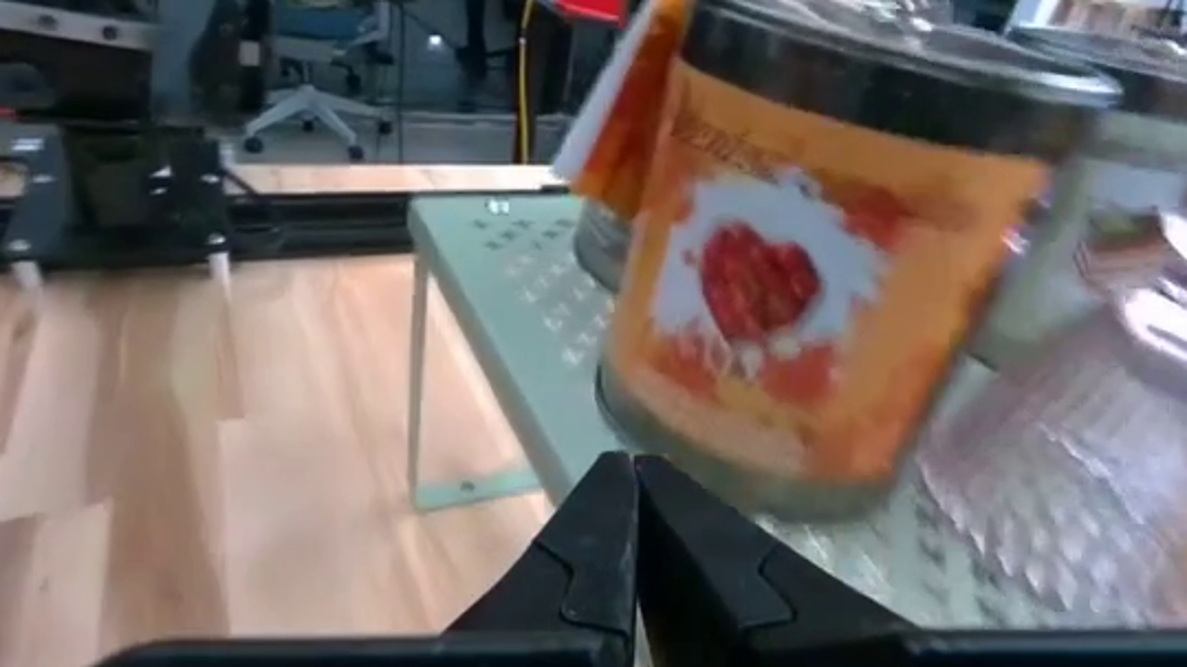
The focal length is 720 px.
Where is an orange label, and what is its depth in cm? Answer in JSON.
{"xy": [822, 225], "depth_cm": 11.0}
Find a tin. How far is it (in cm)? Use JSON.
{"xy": [873, 133], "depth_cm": 10.1}
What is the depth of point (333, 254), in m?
0.519
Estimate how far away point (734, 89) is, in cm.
10.9
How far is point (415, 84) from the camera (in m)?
3.604
